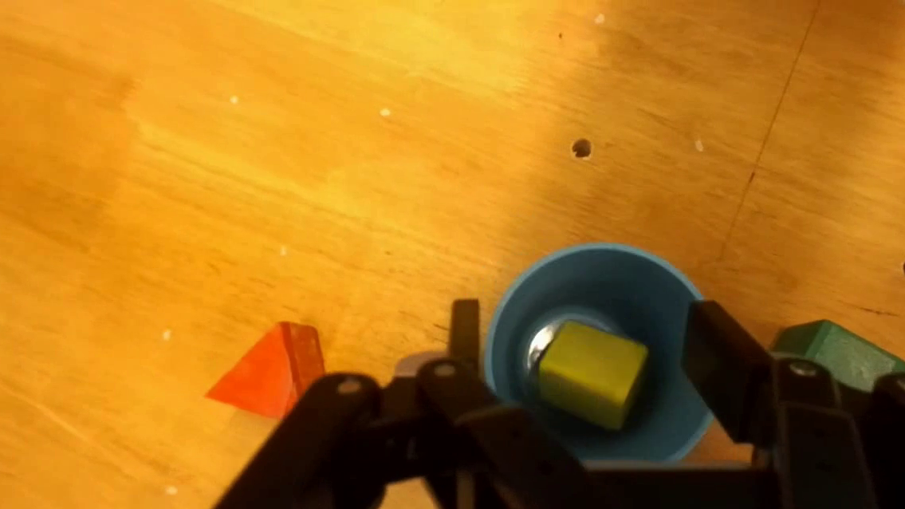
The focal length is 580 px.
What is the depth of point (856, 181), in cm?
27.5
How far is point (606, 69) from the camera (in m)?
0.301
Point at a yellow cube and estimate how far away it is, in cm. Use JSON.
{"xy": [592, 361], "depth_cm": 22.0}
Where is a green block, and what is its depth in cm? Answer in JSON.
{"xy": [819, 341], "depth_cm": 22.6}
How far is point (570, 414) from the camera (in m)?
0.233
